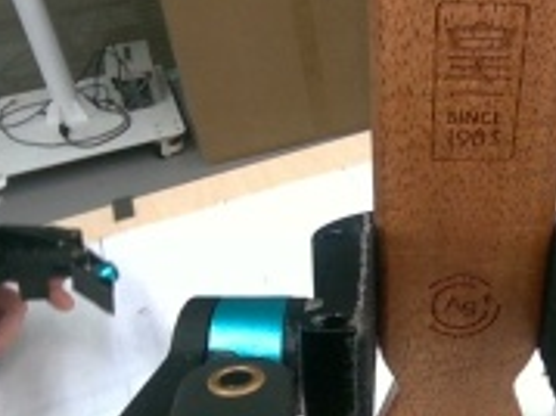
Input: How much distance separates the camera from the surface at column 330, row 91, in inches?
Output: The depth is 83.3 inches.
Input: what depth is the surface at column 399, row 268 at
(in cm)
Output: About 8.9 centimeters.
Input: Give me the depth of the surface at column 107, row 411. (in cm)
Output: Depth: 48.7 centimeters.
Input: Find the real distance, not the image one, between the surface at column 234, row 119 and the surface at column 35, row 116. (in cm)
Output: Around 73.7 centimeters.
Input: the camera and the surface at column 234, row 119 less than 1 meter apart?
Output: No
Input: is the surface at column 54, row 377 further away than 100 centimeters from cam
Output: No
